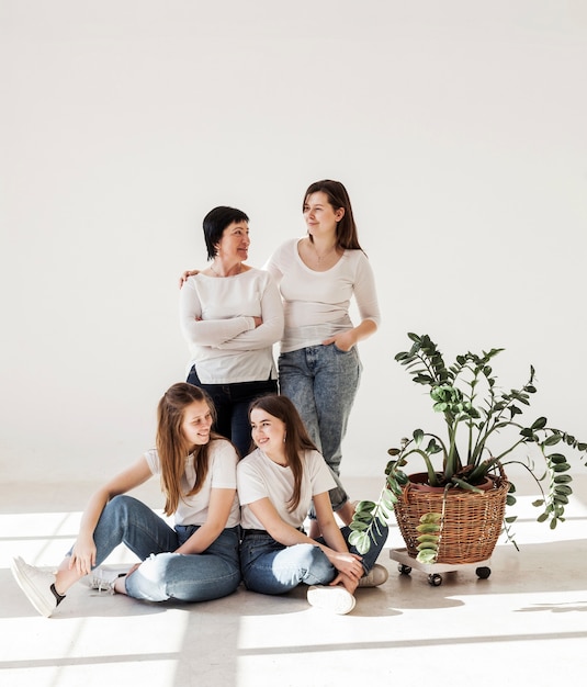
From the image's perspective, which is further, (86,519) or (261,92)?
(261,92)

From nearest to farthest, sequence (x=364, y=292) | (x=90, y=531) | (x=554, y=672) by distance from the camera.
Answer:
(x=554, y=672) < (x=90, y=531) < (x=364, y=292)

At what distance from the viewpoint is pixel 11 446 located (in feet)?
19.4

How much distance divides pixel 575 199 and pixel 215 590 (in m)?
3.56

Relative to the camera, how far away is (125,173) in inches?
230

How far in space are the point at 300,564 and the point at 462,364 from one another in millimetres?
946

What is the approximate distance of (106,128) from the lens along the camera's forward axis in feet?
19.1

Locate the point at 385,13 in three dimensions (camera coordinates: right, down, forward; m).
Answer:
(0.52, -1.87, 5.83)

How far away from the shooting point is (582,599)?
348 cm

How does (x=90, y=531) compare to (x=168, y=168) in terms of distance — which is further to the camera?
(x=168, y=168)

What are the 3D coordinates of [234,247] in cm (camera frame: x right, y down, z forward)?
(-23, -38, 403)

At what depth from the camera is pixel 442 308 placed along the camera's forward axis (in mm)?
5973

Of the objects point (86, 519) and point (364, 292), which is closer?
point (86, 519)

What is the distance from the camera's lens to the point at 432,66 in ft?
19.2

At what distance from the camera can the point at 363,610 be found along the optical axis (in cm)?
339

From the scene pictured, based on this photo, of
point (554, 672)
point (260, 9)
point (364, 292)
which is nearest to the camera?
point (554, 672)

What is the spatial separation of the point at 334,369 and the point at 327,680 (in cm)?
150

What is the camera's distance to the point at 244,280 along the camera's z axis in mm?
4047

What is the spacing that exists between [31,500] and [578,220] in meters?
3.45

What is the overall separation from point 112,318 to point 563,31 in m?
3.07

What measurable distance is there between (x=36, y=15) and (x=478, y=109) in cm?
256

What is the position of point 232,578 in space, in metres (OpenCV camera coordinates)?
(-0.21, 0.81, 3.54)

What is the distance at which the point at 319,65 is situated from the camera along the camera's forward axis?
582 cm
